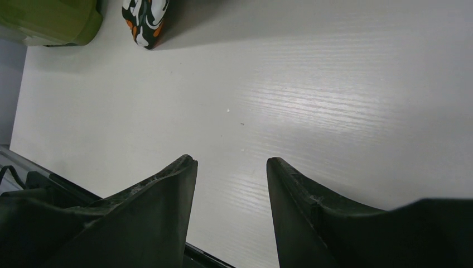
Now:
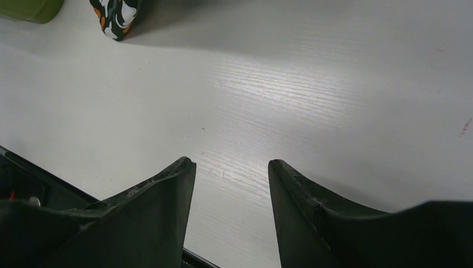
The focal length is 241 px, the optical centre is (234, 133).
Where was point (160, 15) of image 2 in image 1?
[189, 16]
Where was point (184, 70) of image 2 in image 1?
[216, 65]
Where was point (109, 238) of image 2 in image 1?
on the gripper
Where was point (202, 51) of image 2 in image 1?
[234, 43]
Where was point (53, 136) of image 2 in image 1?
[91, 151]
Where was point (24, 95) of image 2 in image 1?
[67, 115]
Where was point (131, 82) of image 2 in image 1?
[163, 87]
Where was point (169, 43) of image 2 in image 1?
[200, 41]
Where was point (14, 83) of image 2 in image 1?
[60, 105]
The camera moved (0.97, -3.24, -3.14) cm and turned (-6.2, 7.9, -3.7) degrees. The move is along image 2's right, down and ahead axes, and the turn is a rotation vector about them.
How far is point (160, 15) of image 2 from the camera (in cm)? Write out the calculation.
Match in image 1: (189, 16)
Lens distortion: small
With the camera's turn undone = (189, 16) rotated by (6.2, -7.9, 3.7) degrees = (159, -27)
Disparity in y = -27 - 15 = -42 px
Pixels from centre = -27 - 133 = -160 px
Depth = (focal length * move down - pixels from centre * move ahead) / disparity = (241 * (-3.24) - (-160) * (-3.14)) / (-42) = (-780.84 - 502.4) / (-42) = -1283.24 / (-42) = 30.6 cm
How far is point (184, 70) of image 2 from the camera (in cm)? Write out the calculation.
Match in image 1: (216, 65)
Lens distortion: small
With the camera's turn undone = (216, 65) rotated by (6.2, -7.9, 3.7) degrees = (186, 32)
Disparity in y = 32 - 70 = -38 px
Pixels from centre = 32 - 133 = -101 px
Depth = (focal length * move down - pixels from centre * move ahead) / disparity = (241 * (-3.24) - (-101) * (-3.14)) / (-38) = (-780.84 - 317.14) / (-38) = -1097.98 / (-38) = 28.9 cm
